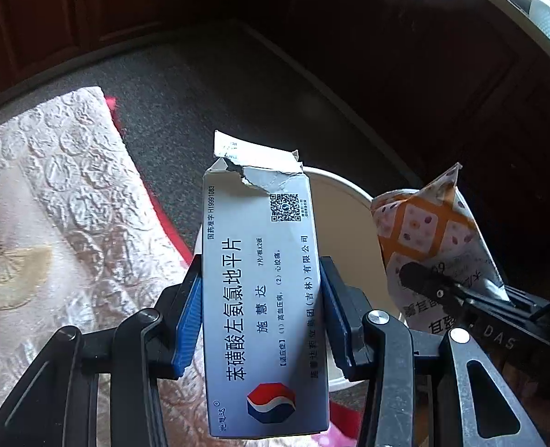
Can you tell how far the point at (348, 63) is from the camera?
That's 38.7 inches.
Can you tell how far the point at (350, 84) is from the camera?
That's 41.0 inches.
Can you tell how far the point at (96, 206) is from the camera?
That's 6.8 inches.
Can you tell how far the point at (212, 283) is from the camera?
That's 3.8 inches.
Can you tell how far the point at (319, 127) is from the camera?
That's 42.4 inches.
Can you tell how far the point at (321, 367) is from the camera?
That's 3.6 inches.
